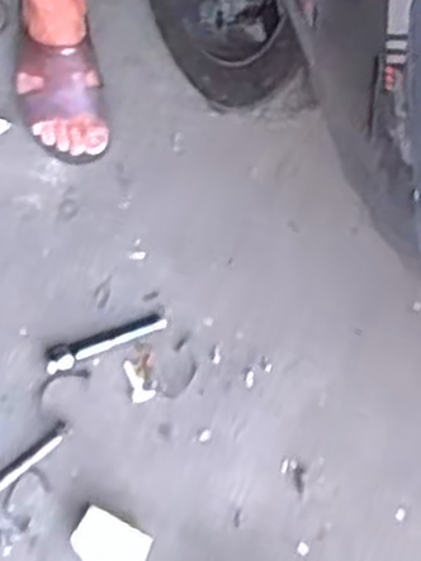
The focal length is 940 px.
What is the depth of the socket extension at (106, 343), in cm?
93.0
